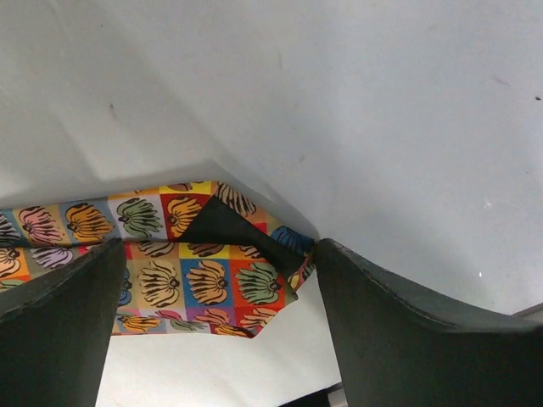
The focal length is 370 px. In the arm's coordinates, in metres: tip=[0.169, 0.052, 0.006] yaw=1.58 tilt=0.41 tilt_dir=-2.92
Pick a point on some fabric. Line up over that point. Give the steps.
Fabric: pixel (219, 269)
Where the gripper would land: (219, 247)
Error right in the picture ≈ 0.001 m
Error up in the picture ≈ -0.004 m
Picture right, in the arm's axes = (cos(yaw), sin(yaw)) = (cos(1.58), sin(1.58)) = (-0.009, 1.000)
Picture up, in the arm's axes = (-sin(yaw), cos(yaw)) = (-1.000, -0.009)
Move = error right * picture right + error up * picture up = 0.001 * (-0.009, 1.000) + (-0.004) * (-1.000, -0.009) = (0.004, 0.001) m
Target = tip + move = (0.169, 0.052) + (0.004, 0.001) = (0.173, 0.053) m
Length of the move = sqrt(0.004^2 + 0.001^2) = 0.004 m
Already lined up (within 0.02 m)? 0.004 < 0.02, so yes
